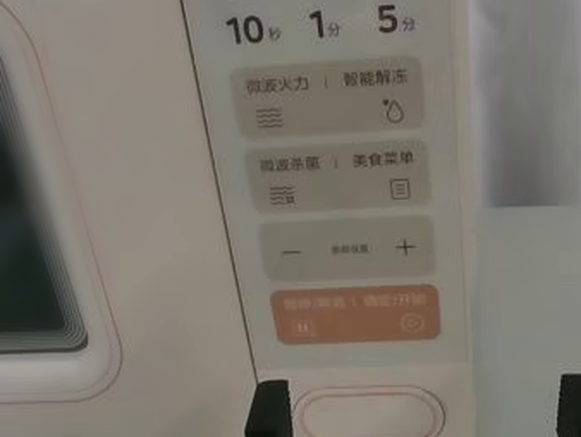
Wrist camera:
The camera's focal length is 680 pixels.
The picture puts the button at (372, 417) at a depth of 259 mm.
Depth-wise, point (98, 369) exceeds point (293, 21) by 78 mm.
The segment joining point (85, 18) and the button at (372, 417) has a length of 171 mm.
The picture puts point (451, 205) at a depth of 214 mm.
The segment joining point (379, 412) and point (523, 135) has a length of 348 mm.
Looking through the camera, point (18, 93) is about 228 mm away.
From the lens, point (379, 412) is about 257 mm away.
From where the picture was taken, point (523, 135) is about 534 mm away.
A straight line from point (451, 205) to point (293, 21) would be 76 mm long.
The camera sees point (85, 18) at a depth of 210 mm.
